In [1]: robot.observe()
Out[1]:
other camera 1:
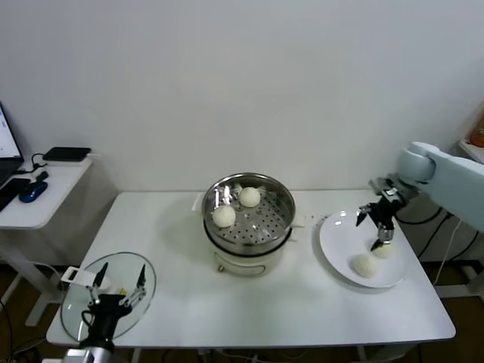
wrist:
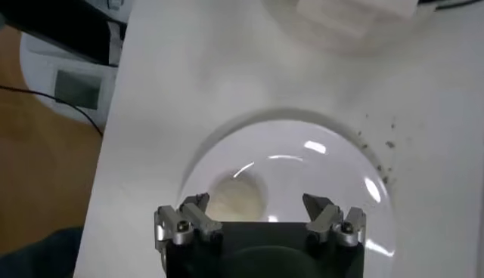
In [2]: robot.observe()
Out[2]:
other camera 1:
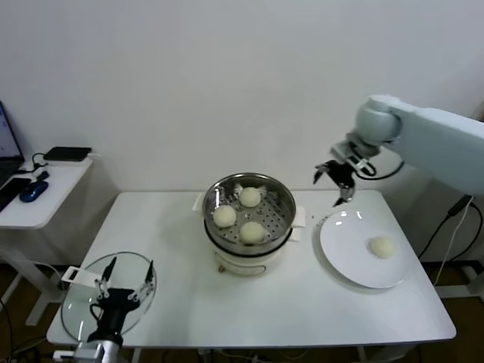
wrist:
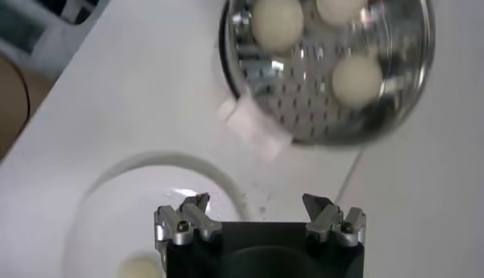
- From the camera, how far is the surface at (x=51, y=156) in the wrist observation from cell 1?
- 115.9 centimetres
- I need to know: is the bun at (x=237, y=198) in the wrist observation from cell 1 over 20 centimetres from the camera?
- yes
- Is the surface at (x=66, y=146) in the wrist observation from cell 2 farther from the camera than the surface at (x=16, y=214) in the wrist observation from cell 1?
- no
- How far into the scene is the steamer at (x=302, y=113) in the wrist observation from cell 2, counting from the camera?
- 38.8 centimetres
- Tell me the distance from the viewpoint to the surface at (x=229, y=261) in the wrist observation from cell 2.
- 12.8 centimetres
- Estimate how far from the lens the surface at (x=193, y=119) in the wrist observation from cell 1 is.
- 38.6 centimetres
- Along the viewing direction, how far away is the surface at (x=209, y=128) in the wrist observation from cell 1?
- 38.5 centimetres
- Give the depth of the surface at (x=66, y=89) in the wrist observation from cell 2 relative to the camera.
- 42.3 centimetres
